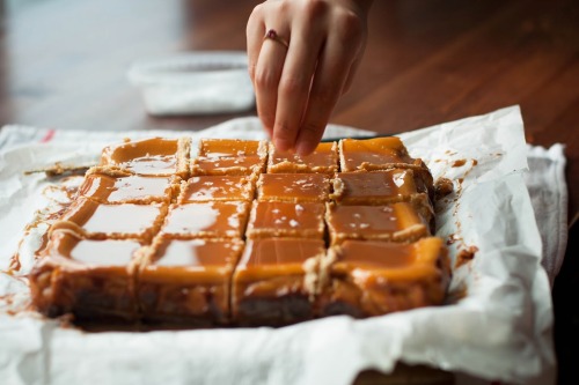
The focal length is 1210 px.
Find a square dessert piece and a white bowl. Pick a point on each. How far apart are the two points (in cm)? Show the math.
Square dessert piece: at (385, 278), depth ≈ 57.1 cm
White bowl: at (195, 83), depth ≈ 90.1 cm
Difference across the image ≈ 16.8 cm
Depth difference = 90.1 - 57.1 = 33.0 cm
Total distance = √(difference across the image² + depth difference²) = √(16.8² + 33.0²) = 37.0 cm
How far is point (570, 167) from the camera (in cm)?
78.7
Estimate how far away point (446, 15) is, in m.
1.14
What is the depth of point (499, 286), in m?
0.58
